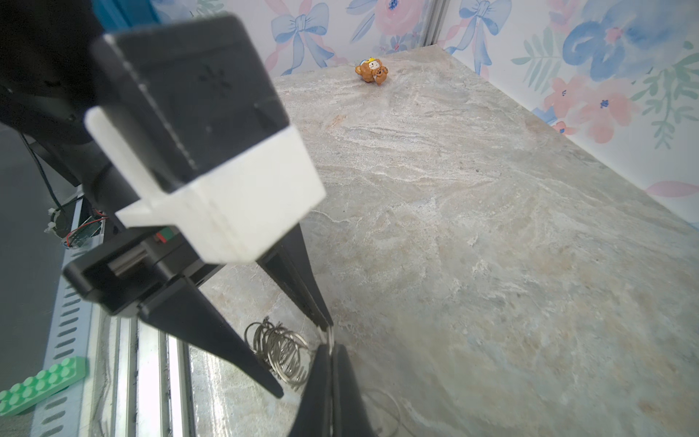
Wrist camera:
[INFO] the green toy brick at (52, 380) horizontal offset from tool tip: 272 mm to the left
[INFO] the green toy brick at (52, 380) offset from the jaw tips along pointing direction: 80 mm
[INFO] gripper line to the green toy brick at (52, 380), vertical (wrist cam): 146 mm down
